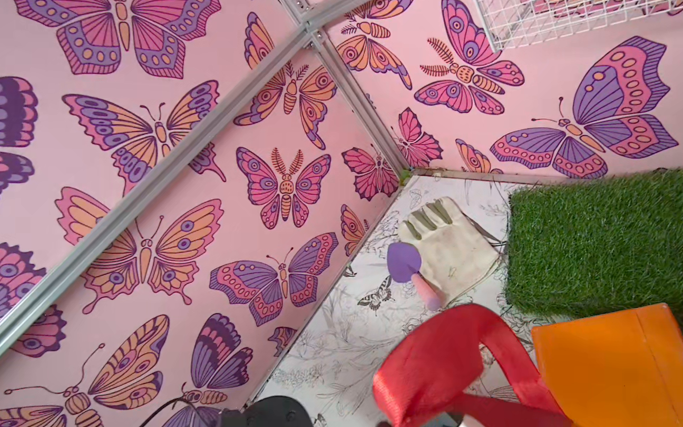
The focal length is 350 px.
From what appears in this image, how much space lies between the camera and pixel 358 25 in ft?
2.371

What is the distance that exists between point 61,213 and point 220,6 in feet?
1.405

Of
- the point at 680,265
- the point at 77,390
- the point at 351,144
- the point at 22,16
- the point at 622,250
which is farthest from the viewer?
the point at 351,144

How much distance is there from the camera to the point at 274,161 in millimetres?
805

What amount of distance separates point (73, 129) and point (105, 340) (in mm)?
333

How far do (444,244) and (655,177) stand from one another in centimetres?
34.2

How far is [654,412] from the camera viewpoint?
0.875 feet

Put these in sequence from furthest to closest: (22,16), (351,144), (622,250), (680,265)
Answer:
(351,144) → (22,16) → (622,250) → (680,265)

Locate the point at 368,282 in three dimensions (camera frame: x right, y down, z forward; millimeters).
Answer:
(63, 139, 755)

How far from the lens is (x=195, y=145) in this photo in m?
0.702

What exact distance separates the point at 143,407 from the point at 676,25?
0.995m

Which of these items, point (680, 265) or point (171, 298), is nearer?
point (680, 265)

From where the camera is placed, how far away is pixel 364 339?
65.4 cm

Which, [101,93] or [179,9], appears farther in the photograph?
[179,9]

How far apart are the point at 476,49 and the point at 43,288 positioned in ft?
2.496

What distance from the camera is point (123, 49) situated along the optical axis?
2.168ft

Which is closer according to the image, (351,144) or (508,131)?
(508,131)

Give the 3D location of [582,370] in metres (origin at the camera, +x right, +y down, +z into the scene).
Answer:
(0.249, 0.152, 0.325)

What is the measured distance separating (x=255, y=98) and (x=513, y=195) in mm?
535

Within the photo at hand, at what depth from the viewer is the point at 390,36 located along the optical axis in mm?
682

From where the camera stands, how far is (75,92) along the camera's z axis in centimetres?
63.7

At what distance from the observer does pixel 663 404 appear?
0.267 m

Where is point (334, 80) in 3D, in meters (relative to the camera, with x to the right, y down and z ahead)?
(-0.008, -0.283, 0.855)
